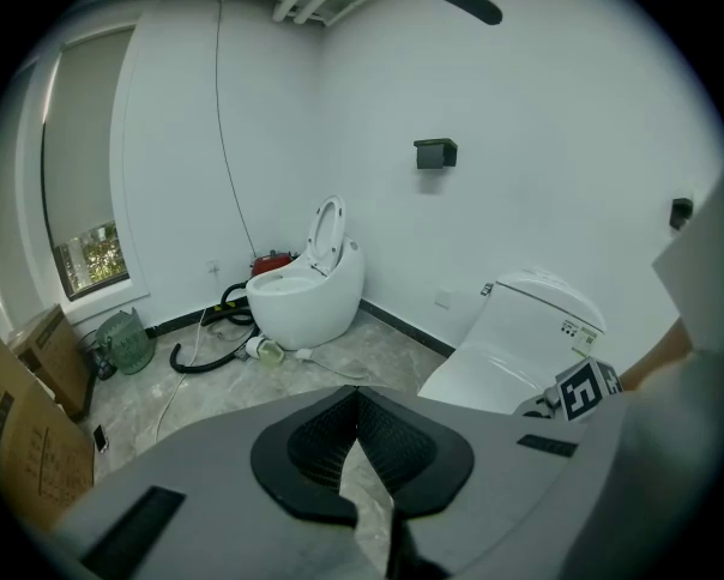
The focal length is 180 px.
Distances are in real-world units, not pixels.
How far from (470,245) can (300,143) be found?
1521 millimetres

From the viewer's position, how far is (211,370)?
2.536 feet

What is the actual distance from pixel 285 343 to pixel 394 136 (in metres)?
1.328

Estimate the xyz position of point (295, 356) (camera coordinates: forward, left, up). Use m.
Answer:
(0.906, 0.358, -0.360)

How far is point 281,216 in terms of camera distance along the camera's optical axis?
4.531 feet

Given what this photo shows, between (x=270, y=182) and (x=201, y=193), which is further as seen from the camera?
(x=270, y=182)

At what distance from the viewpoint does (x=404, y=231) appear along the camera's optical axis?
101.6 cm

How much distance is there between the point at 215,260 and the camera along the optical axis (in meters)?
1.140

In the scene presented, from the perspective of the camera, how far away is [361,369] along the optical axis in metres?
0.915

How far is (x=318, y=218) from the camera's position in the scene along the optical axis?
1060 millimetres

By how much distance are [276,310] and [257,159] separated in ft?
3.939

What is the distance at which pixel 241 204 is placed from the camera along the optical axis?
114.6cm

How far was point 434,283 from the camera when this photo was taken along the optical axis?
0.975m

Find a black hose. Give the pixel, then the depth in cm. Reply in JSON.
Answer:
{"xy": [215, 364], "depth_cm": 78.9}

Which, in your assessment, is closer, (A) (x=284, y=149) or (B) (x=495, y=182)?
(B) (x=495, y=182)

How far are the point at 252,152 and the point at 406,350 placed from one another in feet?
5.865

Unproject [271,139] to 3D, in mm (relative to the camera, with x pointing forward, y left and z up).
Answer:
(1084, 696, 1184)

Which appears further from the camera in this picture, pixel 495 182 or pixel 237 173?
pixel 237 173
